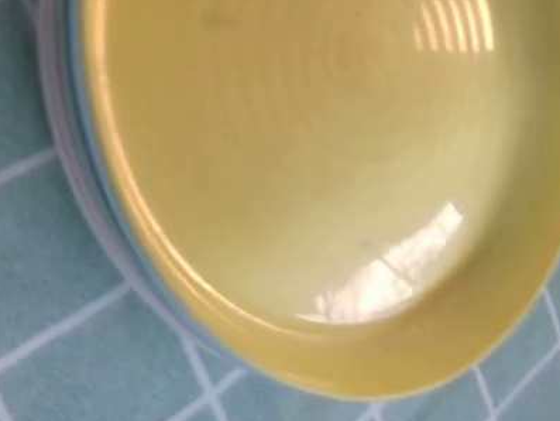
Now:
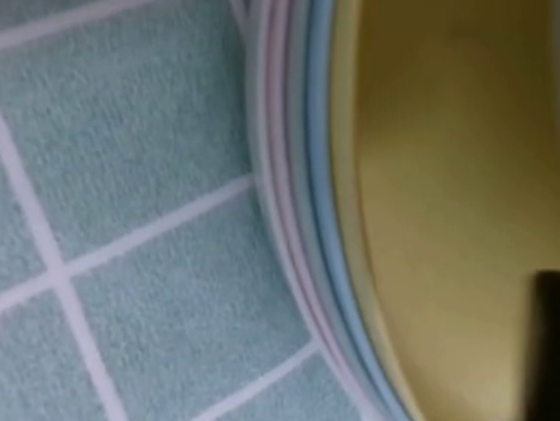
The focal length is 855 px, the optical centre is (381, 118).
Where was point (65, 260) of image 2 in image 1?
out of view
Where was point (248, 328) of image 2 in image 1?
[69, 267]
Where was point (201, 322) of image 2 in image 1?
[26, 263]
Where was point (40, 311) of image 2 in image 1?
out of view
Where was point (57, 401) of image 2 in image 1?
out of view
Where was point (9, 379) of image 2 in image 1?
out of view
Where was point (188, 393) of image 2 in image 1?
[20, 319]
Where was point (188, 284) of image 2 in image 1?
[12, 232]
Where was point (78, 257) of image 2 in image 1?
out of view
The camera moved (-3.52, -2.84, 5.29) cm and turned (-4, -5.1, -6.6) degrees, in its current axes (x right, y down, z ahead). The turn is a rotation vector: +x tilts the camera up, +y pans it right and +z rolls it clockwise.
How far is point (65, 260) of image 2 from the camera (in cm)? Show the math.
Same point in image 1: out of view, so can't triangulate
Depth ≈ 15.0 cm
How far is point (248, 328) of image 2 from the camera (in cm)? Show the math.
Same point in image 1: (69, 267)
Lens distortion: small
Corrected for the turn = (69, 267) rotated by (4, 5.1, 6.6) degrees = (144, 172)
Parallax in y = 172 - 328 = -156 px
Pixels from centre = 172 - 118 = 54 px
Depth = (focal length × move down - pixels from centre × move ahead) / parallax = (855 × (-2.84) - 54 × 5.29) / (-156) = (-2428.2 - 285.66) / (-156) = -2713.86 / (-156) = 17.4 cm
